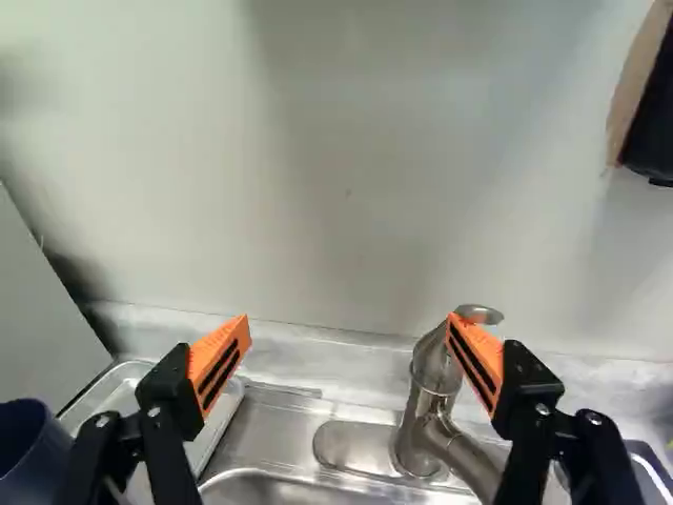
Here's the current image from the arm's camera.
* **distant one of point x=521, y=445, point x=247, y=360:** Point x=247, y=360.
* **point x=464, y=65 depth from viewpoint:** 20.3 cm.
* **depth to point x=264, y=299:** 36.7 cm.
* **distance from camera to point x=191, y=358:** 13.0 cm.
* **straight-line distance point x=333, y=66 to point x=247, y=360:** 39.9 cm.
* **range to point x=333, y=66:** 21.7 cm.
